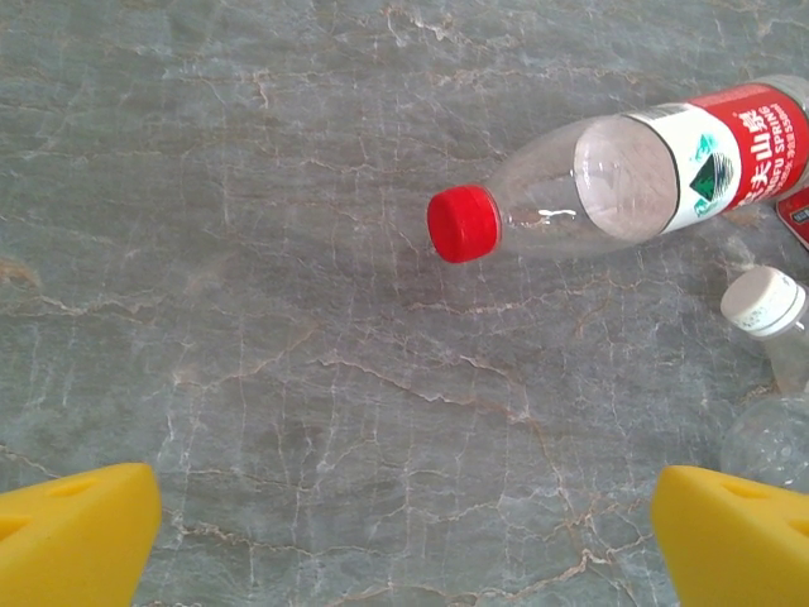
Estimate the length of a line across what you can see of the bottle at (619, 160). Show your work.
Real size ≈ 5.9 cm
Opposite edges: (609, 116), (640, 242)
Size in pixels = √((640 − 609)² + (242 − 116)²) = 130 px
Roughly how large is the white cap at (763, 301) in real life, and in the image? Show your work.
Real size ≈ 3.1 cm
Opposite edges: (745, 330), (783, 273)
Size in pixels = √((783 − 745)² + (330 − 273)²) = 69 px
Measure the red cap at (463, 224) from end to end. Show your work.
Real size ≈ 3.0 cm
Opposite edges: (452, 189), (475, 258)
Size in pixels = √((475 − 452)² + (258 − 189)²) = 73 px
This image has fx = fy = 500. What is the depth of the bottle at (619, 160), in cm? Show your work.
Distance from the camera = focal length × real size / size in pixels = 500 × 5.9 / 130 = 22.7 cm
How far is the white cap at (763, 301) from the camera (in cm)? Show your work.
Distance from the camera = focal length × real size / size in pixels = 500 × 3.1 / 69 = 22.5 cm
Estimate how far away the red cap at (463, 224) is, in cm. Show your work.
Distance from the camera = focal length × real size / size in pixels = 500 × 3.0 / 73 = 20.5 cm
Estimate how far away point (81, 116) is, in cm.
22.5
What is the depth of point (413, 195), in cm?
25.2
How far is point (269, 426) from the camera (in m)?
0.206
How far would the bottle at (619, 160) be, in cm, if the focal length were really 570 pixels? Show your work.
Distance from the camera = focal length × real size / size in pixels = 570 × 5.9 / 130 = 25.9 cm
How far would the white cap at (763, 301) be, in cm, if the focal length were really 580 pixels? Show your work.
Distance from the camera = focal length × real size / size in pixels = 580 × 3.1 / 69 = 26.1 cm
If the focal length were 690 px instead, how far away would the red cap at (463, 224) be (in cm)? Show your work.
Distance from the camera = focal length × real size / size in pixels = 690 × 3.0 / 73 = 28.4 cm
